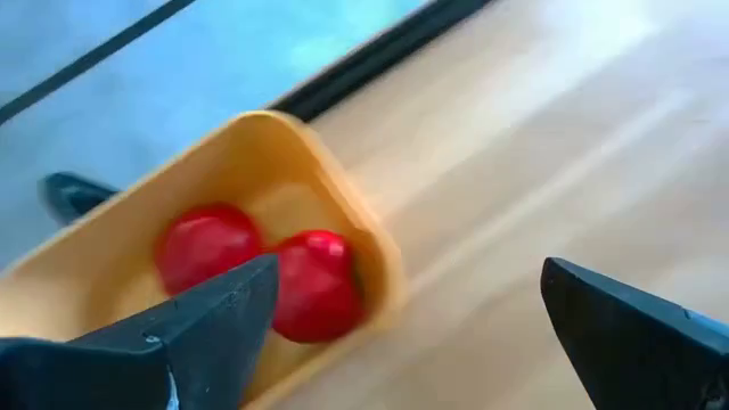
You're trying to reach the red tomato near (211, 239). Move left or right? Tell me briefly.
I'd say left.

Is 30 cm more than the distance from the fingertips to the yellow basket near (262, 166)?
yes

How much reach is still needed along the approach axis to get level with the red tomato near (211, 239)? Roughly is fine. Tell me briefly.
Around 10 cm forward.

